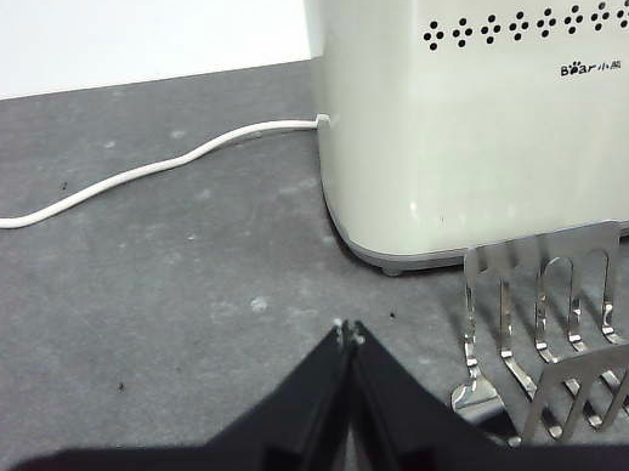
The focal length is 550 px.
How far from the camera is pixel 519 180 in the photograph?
0.29 meters

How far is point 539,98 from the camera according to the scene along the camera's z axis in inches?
10.47

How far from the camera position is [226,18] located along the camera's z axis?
27.88 inches

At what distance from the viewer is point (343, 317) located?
31.4 cm

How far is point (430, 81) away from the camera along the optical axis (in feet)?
0.84

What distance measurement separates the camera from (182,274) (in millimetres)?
366

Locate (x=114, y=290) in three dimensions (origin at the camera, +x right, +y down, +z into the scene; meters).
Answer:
(-0.126, 0.035, 0.360)

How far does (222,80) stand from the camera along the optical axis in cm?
69.1

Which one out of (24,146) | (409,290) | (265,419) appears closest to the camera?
(265,419)

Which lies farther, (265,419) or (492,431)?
(492,431)

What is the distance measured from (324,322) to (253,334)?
41 millimetres

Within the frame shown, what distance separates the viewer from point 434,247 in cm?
31.2

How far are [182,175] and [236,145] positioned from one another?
68mm

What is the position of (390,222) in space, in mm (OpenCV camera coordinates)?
(42, -7, 304)

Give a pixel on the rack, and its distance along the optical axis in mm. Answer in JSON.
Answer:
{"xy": [571, 325], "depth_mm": 284}

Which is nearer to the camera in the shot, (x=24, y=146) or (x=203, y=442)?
(x=203, y=442)

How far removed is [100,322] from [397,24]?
0.779ft

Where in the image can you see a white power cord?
[135,174]

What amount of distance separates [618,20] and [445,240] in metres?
0.14
